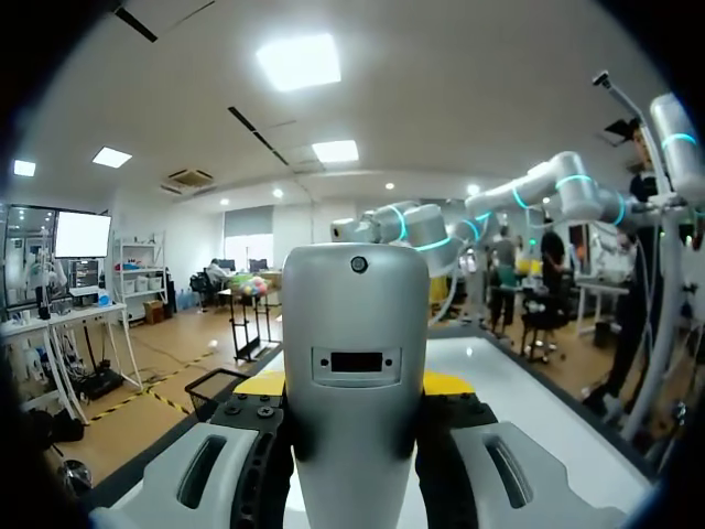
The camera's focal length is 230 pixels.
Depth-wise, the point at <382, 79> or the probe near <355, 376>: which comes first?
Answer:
The probe near <355, 376>
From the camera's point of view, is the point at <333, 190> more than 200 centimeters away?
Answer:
Yes
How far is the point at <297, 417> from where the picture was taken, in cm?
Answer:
7.2 centimeters
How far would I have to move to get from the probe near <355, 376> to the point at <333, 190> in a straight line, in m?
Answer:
4.825 meters
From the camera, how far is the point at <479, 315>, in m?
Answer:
2.091 meters
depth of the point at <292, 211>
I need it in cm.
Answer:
509.5 centimeters
